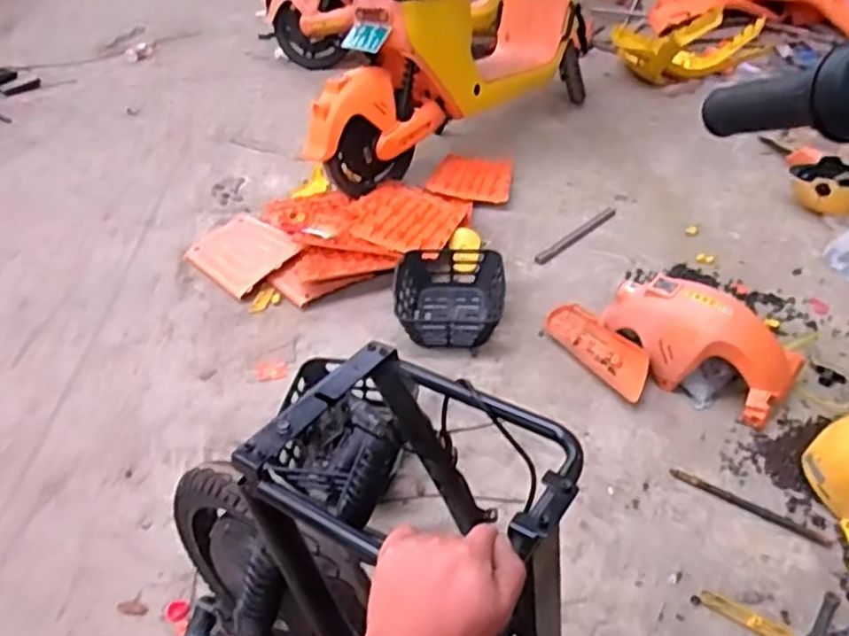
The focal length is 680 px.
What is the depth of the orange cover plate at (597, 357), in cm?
171.1
